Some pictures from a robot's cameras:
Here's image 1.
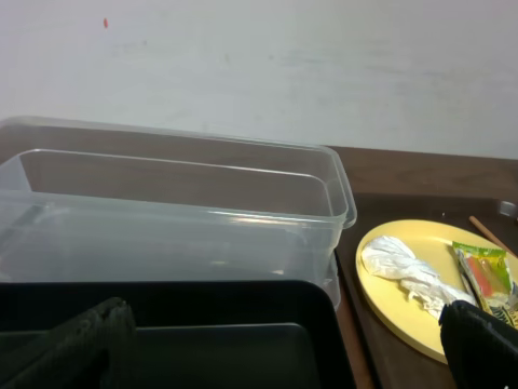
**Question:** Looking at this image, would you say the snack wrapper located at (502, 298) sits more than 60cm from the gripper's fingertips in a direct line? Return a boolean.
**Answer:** false

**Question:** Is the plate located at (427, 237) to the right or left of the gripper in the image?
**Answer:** right

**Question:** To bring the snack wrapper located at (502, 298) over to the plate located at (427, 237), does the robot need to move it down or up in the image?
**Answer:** up

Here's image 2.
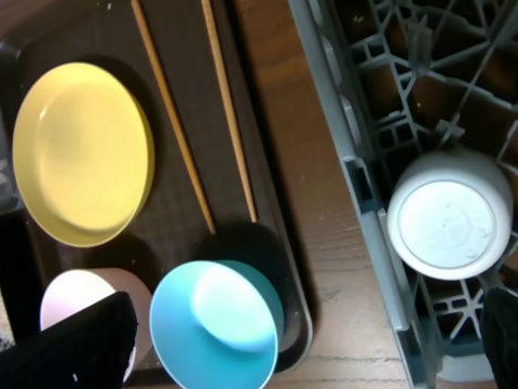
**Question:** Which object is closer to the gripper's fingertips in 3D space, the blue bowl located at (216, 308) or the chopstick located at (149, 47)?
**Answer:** the blue bowl

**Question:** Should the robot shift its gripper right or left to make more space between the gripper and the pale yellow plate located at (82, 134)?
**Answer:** right

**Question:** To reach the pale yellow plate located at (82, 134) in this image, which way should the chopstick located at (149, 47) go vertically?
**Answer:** down

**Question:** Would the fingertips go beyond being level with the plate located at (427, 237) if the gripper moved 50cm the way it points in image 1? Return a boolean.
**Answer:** true

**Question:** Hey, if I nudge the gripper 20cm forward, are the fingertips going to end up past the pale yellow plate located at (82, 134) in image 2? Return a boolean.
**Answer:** false

